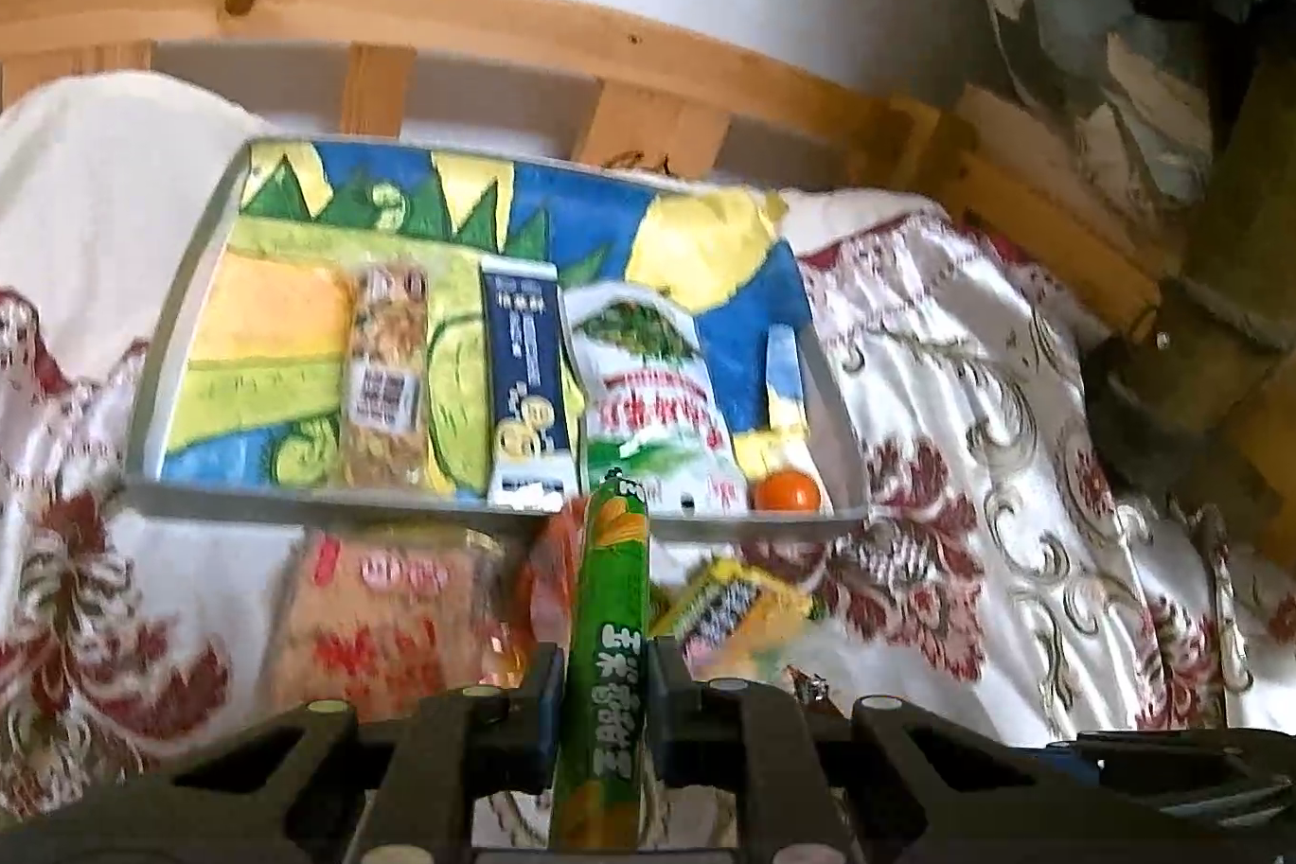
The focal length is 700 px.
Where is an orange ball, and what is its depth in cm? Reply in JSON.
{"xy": [787, 488], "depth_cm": 34.2}
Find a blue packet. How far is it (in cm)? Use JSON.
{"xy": [529, 392], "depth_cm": 34.6}
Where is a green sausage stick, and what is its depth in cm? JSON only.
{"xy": [612, 590], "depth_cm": 16.1}
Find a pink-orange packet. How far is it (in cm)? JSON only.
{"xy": [382, 619], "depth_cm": 24.0}
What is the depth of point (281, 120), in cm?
40.4
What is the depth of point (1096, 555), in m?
0.36
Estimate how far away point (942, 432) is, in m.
0.41
